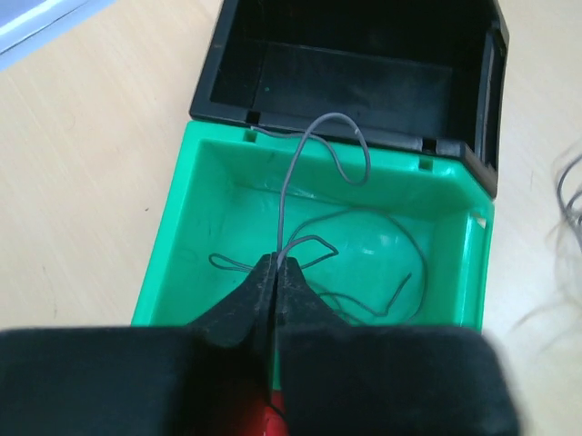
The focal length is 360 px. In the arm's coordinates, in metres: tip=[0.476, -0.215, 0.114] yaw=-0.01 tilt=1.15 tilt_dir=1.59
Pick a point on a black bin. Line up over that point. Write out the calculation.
Black bin: at (413, 68)
Going straight down, the gripper lands at: (294, 282)
Offset right in the image ≈ 0.091 m
Offset up in the image ≈ 0.158 m
Image right, in the arm's axes = (cos(yaw), sin(yaw)) = (cos(-0.01), sin(-0.01)) = (1.000, -0.010)
Image up, in the arm's axes = (-sin(yaw), cos(yaw)) = (0.010, 1.000)
Move = offset right × image right + offset up × image up = 0.091 × (1.000, -0.010) + 0.158 × (0.010, 1.000) = (0.093, 0.157) m
Goal = tip + move = (0.476, -0.215) + (0.093, 0.157) = (0.569, -0.058) m
Distance to move = √(0.093² + 0.157²) = 0.182 m
Already lined up (within 0.02 m)? 0.182 ≥ 0.02, so no
